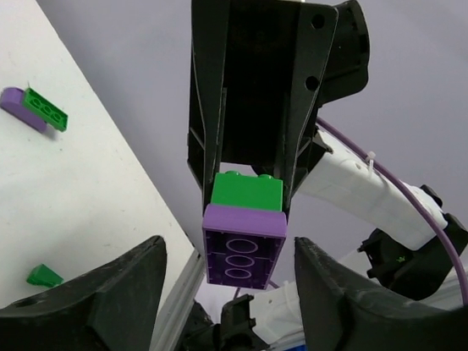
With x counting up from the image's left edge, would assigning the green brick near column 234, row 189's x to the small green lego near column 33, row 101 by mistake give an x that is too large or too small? Too large
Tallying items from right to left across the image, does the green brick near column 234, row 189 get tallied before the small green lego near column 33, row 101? Yes
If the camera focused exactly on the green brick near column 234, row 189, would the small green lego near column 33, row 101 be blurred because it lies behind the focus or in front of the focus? Behind the focus
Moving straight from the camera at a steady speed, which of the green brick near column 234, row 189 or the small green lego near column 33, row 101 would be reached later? The small green lego
